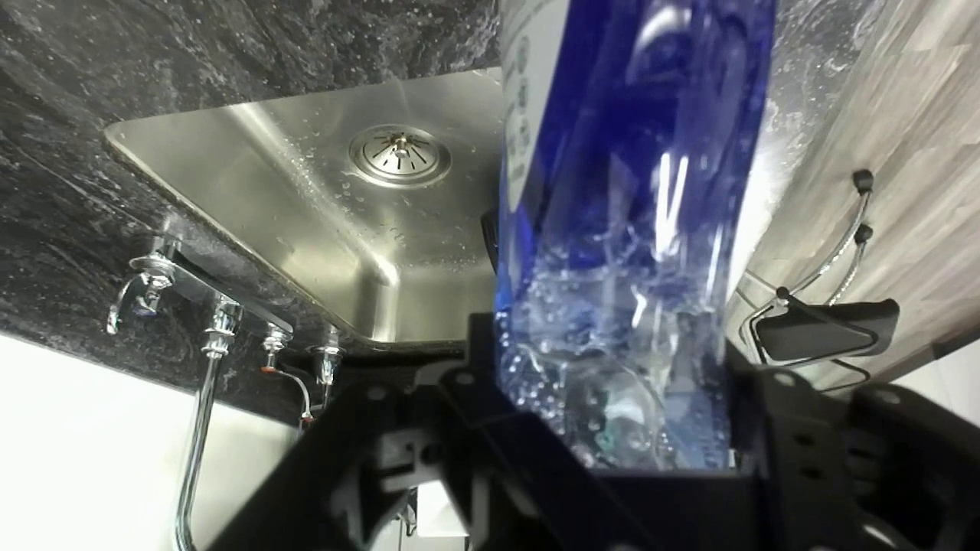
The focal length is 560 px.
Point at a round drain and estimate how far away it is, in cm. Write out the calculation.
Position in the image: (400, 155)
Edge pixels: (351, 155), (449, 155)
Size in pixels = 449 - 351 = 98 px
Real size ≈ 10.9 cm
Distance from the camera = focal length · real size / size in pixels = 560 · 10.9 / 98 = 62.3 cm
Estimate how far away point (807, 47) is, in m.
0.297
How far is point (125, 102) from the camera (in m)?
0.344
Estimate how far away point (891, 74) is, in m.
1.466
